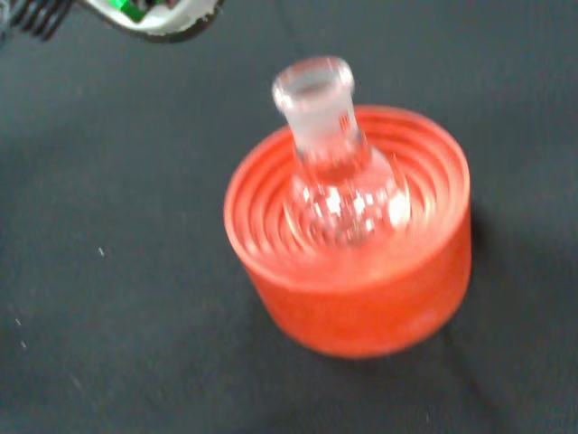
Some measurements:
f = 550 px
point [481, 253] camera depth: 235 mm
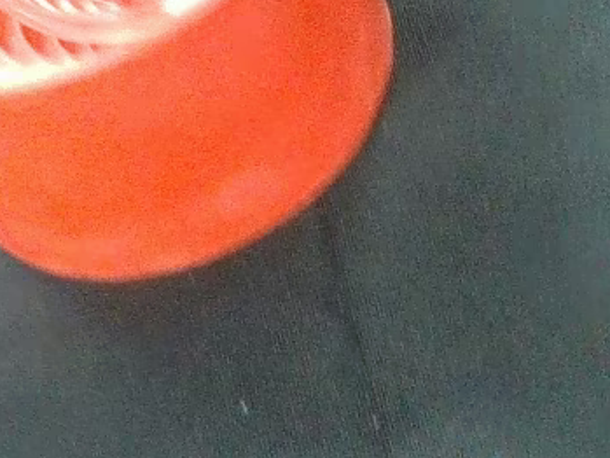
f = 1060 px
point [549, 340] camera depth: 167 mm
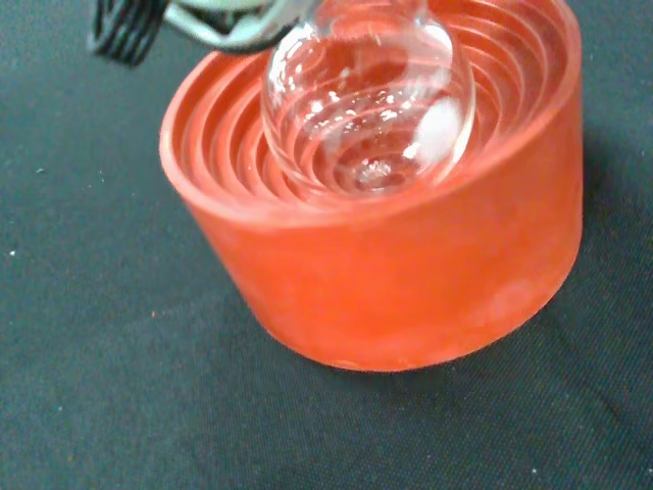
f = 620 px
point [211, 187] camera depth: 134 mm
